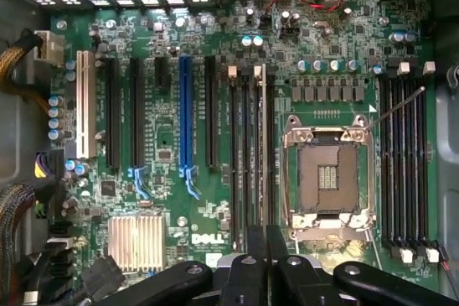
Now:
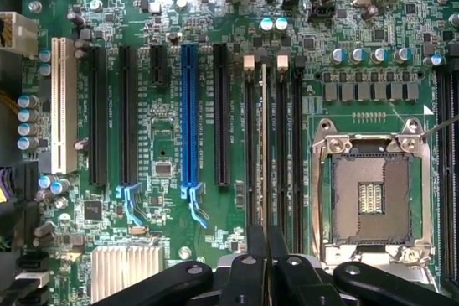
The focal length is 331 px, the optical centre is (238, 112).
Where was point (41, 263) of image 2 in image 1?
[68, 229]
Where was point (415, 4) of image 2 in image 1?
[362, 26]
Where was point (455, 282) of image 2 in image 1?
[391, 241]
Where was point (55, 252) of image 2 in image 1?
[78, 222]
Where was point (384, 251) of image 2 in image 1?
[337, 218]
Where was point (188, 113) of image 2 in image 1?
[185, 111]
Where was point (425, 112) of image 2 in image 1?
[370, 110]
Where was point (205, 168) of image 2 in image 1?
[198, 154]
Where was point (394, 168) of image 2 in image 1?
[345, 154]
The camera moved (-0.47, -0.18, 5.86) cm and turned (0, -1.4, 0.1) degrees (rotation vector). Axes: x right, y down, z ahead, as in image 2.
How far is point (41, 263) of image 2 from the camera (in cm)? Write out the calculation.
Same point in image 1: (68, 229)
Lens distortion: small
With the camera's turn undone = (68, 229) rotated by (0, 1.4, -0.1) degrees = (78, 228)
Shift in x = 78 − 41 = 37 px
Pixels from centre = 78 − 238 = -160 px
Depth = (focal length × move right − pixels from centre × move ahead) ÷ shift = (331 × (-0.47) − (-160) × 5.86) ÷ 37 = (-155.57 − (-937.6)) ÷ 37 = 782.03 ÷ 37 = 21.1 cm
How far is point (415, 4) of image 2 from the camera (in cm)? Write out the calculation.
Same point in image 1: (362, 26)
Lens distortion: small
With the camera's turn undone = (362, 26) rotated by (0, 1.4, -0.1) degrees = (371, 25)
Shift in x = 371 − 415 = -44 px
Pixels from centre = 371 − 238 = 133 px
Depth = (focal length × move right − pixels from centre × move ahead) ÷ shift = (331 × (-0.47) − 133 × 5.86) ÷ (-44) = (-155.57 − 779.38) ÷ (-44) = -934.95 ÷ (-44) = 21.2 cm
